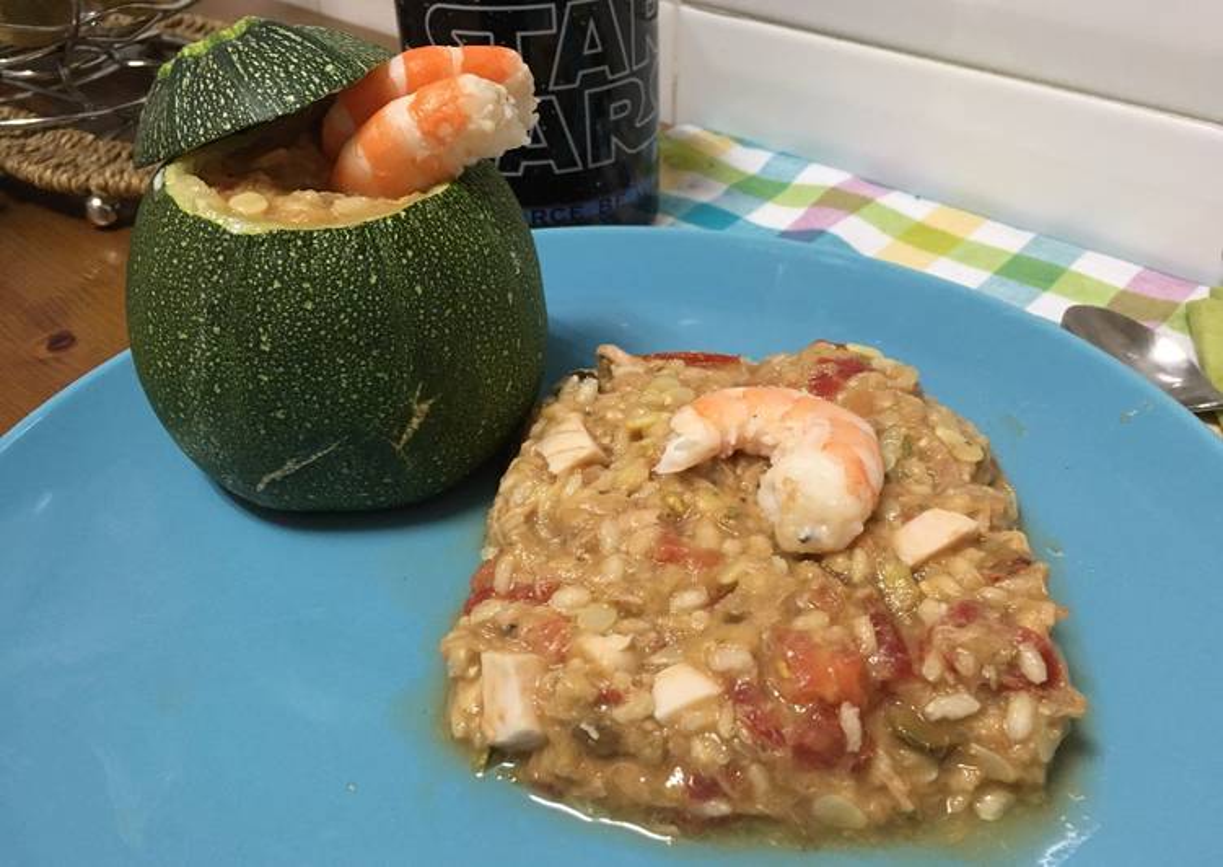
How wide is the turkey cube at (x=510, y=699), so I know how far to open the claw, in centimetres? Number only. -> 1.0
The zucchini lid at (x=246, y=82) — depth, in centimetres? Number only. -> 36.2
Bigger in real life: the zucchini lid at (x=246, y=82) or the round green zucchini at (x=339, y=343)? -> round green zucchini
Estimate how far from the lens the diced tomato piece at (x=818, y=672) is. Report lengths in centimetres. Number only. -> 33.0
